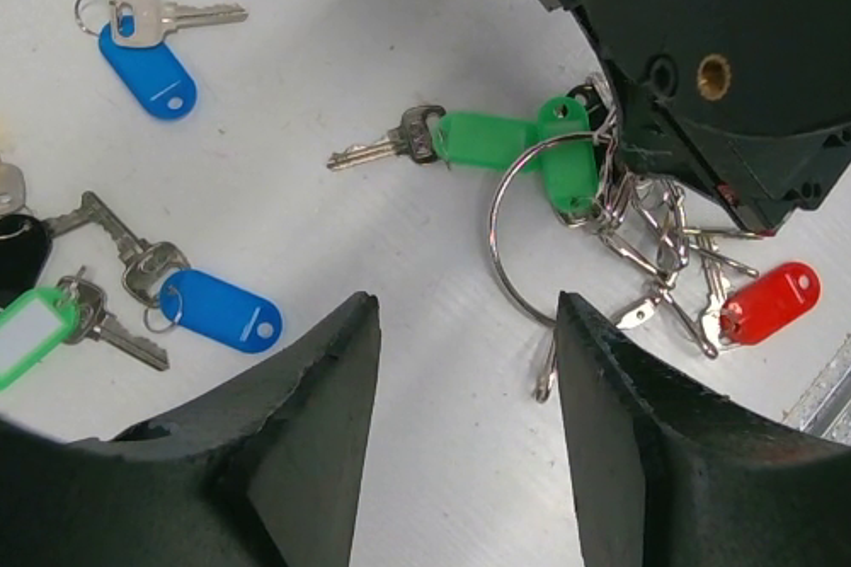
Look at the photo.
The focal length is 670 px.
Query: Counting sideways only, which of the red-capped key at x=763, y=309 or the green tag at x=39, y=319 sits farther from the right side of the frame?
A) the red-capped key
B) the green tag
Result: B) the green tag
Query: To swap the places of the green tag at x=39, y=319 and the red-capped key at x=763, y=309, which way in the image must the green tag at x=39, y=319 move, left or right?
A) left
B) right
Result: B) right
